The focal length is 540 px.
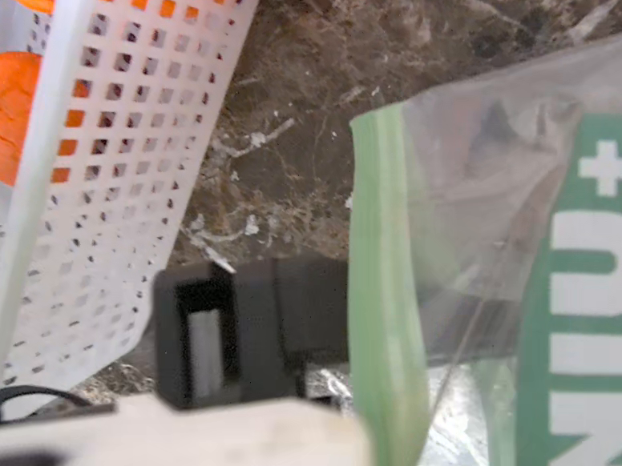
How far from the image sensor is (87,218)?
0.24m

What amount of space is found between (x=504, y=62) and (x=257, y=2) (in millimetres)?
120

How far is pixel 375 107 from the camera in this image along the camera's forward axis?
229 millimetres

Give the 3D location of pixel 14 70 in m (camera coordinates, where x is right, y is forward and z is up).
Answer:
(-0.147, 0.301, 0.075)

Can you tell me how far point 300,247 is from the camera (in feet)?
0.84

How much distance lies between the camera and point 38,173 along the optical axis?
0.632 ft

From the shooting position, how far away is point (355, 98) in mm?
235

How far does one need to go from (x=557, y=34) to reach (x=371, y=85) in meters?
0.08

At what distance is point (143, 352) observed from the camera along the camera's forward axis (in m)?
0.33

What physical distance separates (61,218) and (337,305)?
0.15m

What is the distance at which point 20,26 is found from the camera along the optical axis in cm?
38.4

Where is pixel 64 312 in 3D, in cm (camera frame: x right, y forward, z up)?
(-10.8, 25.4, -3.4)

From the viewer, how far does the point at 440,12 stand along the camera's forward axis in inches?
8.29

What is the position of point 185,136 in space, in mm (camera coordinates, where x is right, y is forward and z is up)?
(-56, 263, 41)

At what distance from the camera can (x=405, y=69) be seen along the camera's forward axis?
0.22 metres
